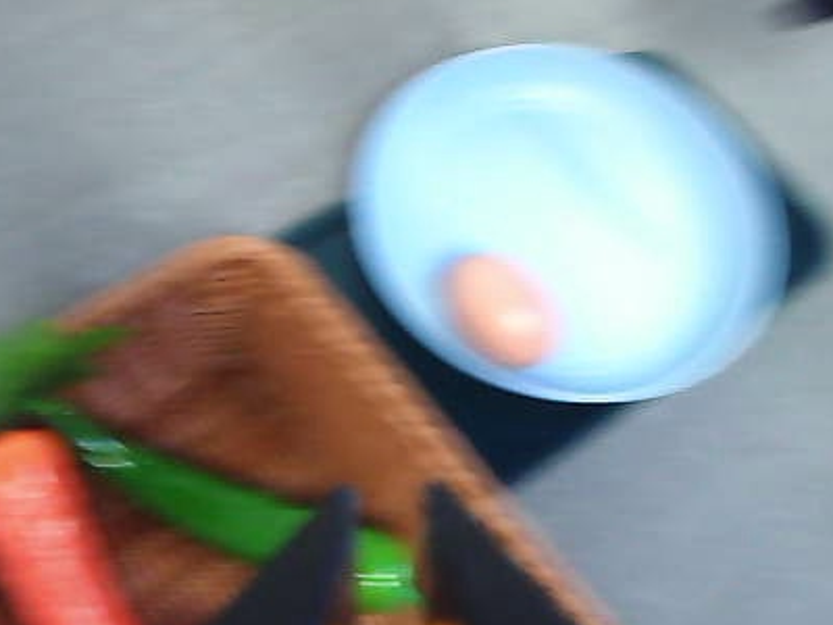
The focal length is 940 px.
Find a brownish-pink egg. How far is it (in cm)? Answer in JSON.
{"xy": [507, 317], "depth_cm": 44.0}
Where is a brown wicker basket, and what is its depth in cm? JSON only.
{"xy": [246, 369], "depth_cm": 43.9}
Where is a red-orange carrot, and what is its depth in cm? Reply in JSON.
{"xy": [15, 494], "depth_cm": 35.0}
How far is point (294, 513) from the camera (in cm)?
37.9
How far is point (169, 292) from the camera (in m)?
0.403
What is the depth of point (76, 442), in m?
0.376
